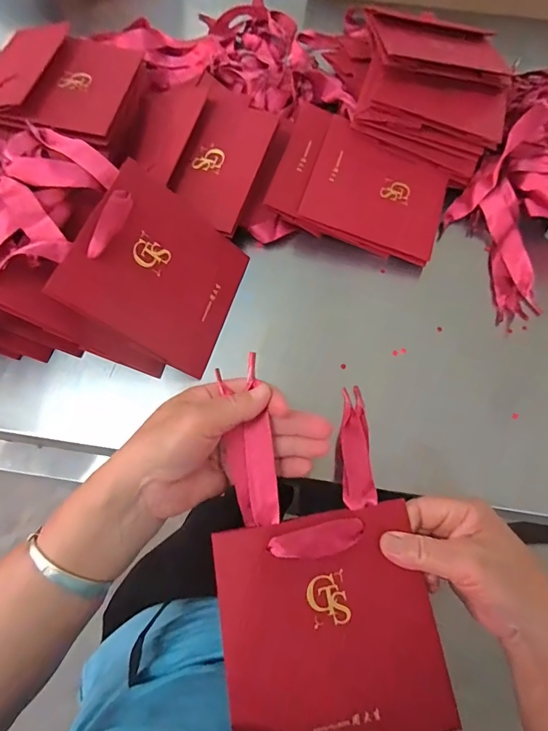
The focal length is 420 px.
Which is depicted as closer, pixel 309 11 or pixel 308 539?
pixel 308 539

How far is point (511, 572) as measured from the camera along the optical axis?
254mm

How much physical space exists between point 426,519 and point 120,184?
34.7 cm

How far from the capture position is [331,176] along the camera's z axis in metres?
0.431

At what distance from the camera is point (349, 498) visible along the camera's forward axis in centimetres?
29.6

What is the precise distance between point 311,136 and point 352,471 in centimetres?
35.2

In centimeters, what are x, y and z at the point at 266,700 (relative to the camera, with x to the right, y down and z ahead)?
(-0.4, 19.6, 24.4)

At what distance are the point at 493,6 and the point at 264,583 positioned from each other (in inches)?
38.68

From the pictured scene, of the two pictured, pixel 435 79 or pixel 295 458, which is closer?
pixel 295 458

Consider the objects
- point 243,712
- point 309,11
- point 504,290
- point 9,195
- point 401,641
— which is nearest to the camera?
point 243,712

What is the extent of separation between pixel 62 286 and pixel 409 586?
1.052 ft

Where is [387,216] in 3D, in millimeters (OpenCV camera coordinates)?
(117, -153, 429)

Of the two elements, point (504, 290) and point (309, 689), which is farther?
point (504, 290)

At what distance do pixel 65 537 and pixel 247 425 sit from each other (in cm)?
13.2

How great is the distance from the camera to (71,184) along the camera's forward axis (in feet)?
1.098

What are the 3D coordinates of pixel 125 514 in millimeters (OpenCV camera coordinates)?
(-93, 93, 261)

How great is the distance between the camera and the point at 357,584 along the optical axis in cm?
27.6

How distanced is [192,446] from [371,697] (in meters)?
0.189

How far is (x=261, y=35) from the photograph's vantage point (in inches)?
22.96

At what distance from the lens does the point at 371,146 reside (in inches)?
17.47

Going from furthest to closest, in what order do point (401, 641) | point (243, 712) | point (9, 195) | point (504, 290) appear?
1. point (504, 290)
2. point (9, 195)
3. point (401, 641)
4. point (243, 712)

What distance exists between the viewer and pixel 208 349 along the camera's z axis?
378 millimetres

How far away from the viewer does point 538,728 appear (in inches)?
10.30
